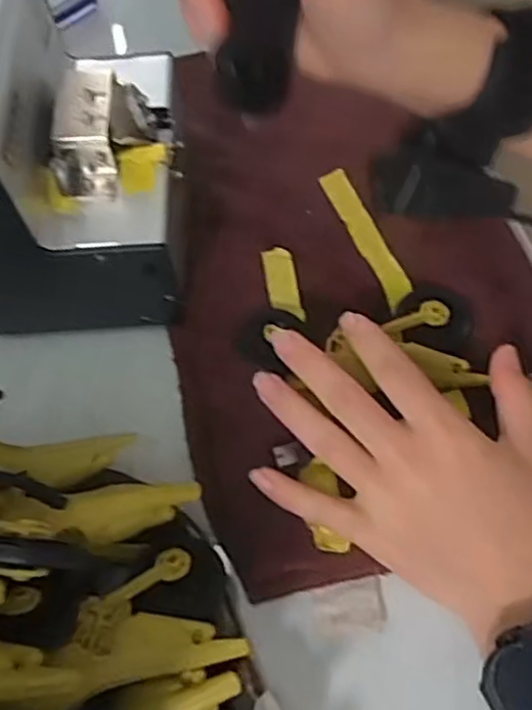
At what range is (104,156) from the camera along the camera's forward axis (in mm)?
307

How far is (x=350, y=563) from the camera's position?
12.52 inches

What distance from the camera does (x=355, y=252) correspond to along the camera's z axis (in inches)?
15.15

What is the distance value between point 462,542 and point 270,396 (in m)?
0.101

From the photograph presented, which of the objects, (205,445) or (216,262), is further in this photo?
(216,262)

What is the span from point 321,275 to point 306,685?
0.195 meters

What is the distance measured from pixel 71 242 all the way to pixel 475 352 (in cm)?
20.6

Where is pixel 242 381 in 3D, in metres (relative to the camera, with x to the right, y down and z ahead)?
(-0.012, 0.011, 0.348)

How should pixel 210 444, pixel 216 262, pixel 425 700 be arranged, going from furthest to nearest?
pixel 216 262, pixel 210 444, pixel 425 700

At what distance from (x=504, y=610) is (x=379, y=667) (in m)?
0.060

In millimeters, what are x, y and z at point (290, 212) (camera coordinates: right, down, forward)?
(14, -85, 399)

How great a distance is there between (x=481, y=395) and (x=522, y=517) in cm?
7.1

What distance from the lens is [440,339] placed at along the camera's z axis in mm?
361

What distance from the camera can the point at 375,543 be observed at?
1.009 feet

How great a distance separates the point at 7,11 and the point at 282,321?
0.199 meters

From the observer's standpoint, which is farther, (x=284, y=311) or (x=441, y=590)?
(x=284, y=311)

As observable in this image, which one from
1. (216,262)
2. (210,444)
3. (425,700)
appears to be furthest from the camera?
(216,262)

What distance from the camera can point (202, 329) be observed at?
36.5 centimetres

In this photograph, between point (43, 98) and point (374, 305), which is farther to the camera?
point (374, 305)

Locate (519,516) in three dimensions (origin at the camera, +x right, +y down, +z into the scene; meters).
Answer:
(0.101, 0.062, 0.288)

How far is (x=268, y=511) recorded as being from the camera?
1.066 feet

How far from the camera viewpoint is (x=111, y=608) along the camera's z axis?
27.3 cm

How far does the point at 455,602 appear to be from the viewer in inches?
11.69
